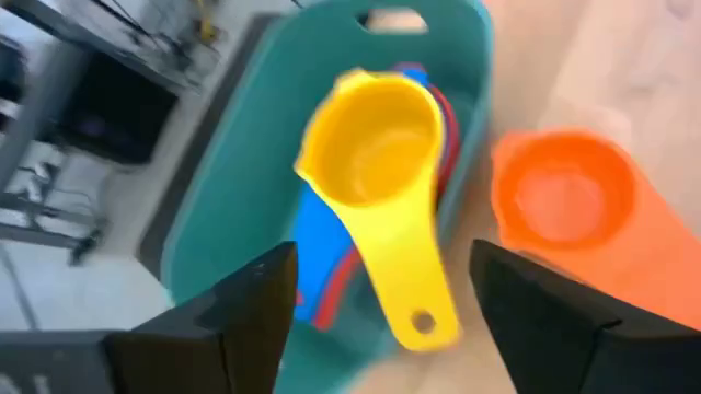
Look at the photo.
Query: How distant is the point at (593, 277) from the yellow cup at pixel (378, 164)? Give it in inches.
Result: They're about 4.5 in apart.
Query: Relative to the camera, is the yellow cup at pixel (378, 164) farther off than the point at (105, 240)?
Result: no
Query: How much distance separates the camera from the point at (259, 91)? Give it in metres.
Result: It's roughly 0.228 m from the lens.
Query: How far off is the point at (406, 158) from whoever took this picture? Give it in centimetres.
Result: That's 19.2 cm.
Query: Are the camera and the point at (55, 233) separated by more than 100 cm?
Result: yes
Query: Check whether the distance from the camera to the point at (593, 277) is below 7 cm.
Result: no
